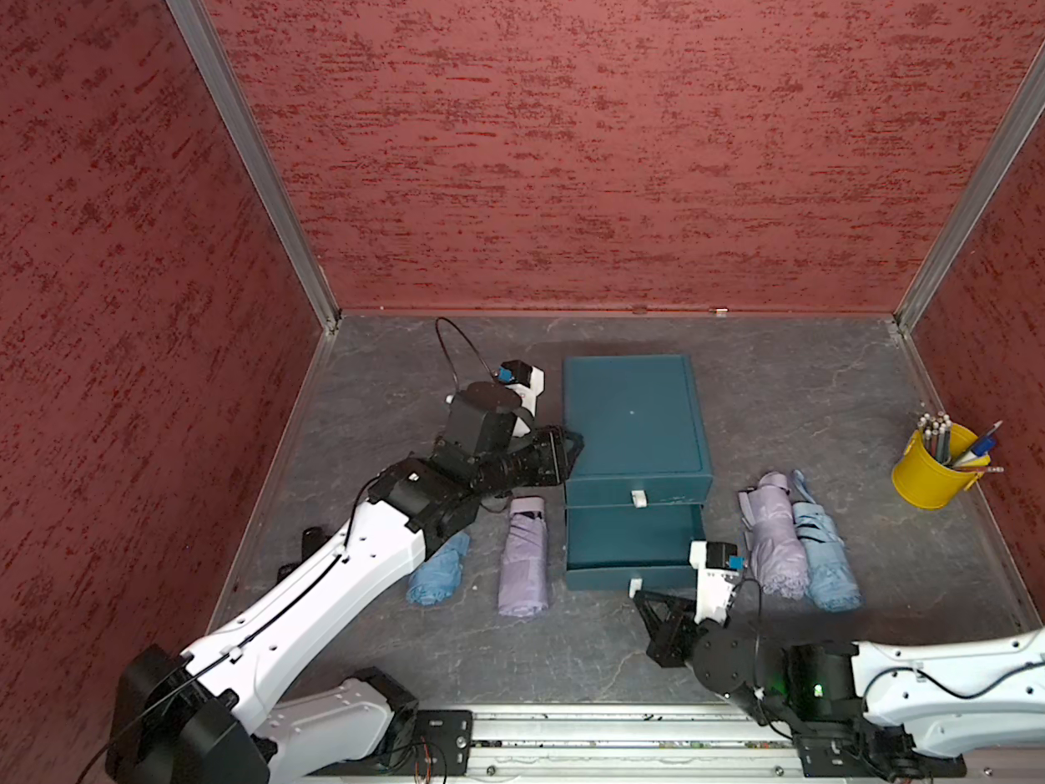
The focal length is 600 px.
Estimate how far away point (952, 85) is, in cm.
90.7
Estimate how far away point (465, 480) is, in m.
0.585
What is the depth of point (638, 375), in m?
0.850
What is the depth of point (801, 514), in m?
0.921
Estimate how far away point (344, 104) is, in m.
0.931
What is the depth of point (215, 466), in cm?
90.1
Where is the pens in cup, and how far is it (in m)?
(937, 428), 0.855 m
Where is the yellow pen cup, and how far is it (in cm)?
(926, 481), 92.1 cm
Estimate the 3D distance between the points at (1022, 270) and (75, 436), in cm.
128.7
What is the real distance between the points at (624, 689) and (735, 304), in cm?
77.0
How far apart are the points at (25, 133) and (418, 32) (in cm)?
46.9
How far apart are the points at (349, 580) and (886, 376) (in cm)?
102.1
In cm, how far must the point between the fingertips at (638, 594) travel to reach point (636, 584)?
1.6
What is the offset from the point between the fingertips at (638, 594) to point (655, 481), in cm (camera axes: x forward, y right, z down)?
0.9, 2.3, -14.1
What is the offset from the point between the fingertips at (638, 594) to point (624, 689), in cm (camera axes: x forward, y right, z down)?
4.3, -1.4, 14.1
